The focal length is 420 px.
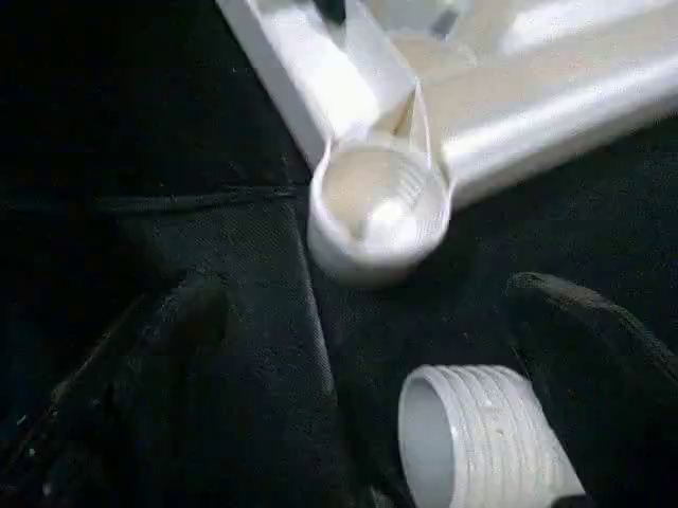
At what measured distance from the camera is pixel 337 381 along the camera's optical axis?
0.177 metres

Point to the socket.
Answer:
[375, 213]

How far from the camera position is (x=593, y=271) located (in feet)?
0.743

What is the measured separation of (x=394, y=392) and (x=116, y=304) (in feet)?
0.402

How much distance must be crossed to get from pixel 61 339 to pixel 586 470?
0.579 feet

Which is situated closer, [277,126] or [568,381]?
[568,381]

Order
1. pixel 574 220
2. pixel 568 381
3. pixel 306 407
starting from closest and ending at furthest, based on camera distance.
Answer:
pixel 568 381, pixel 306 407, pixel 574 220

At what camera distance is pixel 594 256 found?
231 millimetres

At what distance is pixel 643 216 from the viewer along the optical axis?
9.82 inches

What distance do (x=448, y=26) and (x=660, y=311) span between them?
220mm

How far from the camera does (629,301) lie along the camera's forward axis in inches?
8.74

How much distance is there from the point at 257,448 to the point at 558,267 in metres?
0.176

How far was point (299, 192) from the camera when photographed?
0.701 ft

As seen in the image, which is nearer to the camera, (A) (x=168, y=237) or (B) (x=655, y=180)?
(A) (x=168, y=237)

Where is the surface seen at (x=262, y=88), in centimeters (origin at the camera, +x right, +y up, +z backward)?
(-4.5, 9.8, -24.0)

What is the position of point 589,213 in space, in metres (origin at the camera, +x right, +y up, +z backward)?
(0.146, 0.026, -0.243)

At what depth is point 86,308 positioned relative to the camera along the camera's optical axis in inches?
6.64

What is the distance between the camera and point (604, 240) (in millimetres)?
237
